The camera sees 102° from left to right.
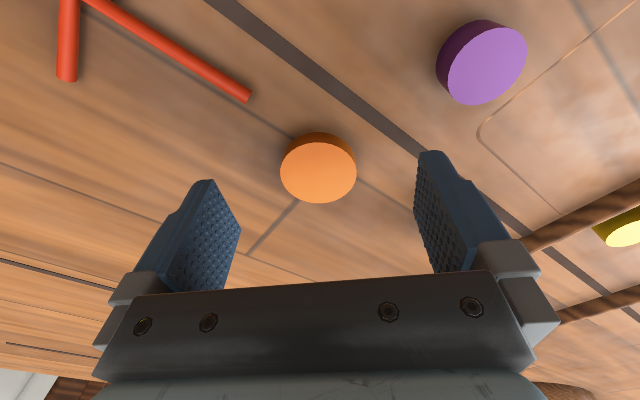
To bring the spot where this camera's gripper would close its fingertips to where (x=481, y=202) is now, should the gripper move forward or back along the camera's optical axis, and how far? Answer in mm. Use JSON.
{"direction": "back", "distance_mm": 46}

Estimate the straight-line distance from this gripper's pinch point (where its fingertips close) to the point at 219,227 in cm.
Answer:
5.0

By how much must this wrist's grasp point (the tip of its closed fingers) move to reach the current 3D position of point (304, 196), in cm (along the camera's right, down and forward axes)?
(-1.0, 0.0, 4.6)

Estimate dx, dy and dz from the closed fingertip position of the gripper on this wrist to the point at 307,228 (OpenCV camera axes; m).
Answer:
(-0.010, 0.026, 0.086)

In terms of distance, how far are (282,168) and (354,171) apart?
0.146ft

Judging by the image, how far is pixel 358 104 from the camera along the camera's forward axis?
14.4 cm

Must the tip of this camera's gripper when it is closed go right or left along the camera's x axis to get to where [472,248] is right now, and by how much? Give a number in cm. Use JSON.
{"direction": "right", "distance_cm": 4.5}

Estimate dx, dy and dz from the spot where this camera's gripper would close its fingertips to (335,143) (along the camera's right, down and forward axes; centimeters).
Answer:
(1.0, -3.1, 2.0)

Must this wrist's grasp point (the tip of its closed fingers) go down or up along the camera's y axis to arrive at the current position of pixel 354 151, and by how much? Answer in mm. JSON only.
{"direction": "up", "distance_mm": 29}

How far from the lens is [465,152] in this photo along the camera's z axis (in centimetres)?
16.6

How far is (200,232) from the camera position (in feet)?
0.358

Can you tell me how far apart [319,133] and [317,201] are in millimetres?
47

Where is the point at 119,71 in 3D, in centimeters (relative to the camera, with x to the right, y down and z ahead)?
(-10.3, -6.6, 13.5)

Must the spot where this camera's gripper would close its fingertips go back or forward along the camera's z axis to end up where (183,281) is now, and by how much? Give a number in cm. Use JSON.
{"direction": "back", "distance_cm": 3.6}

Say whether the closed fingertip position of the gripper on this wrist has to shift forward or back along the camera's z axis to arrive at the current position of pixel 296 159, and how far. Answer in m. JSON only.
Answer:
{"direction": "forward", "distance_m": 0.025}

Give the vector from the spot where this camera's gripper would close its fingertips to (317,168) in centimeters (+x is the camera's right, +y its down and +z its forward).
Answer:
(-0.1, -1.7, 2.9)

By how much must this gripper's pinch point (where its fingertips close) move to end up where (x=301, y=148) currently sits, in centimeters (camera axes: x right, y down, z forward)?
(-1.0, -2.8, 2.0)

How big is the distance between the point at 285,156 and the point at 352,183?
0.151 feet

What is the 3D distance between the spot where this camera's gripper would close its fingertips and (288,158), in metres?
0.038

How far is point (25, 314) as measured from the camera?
0.342m
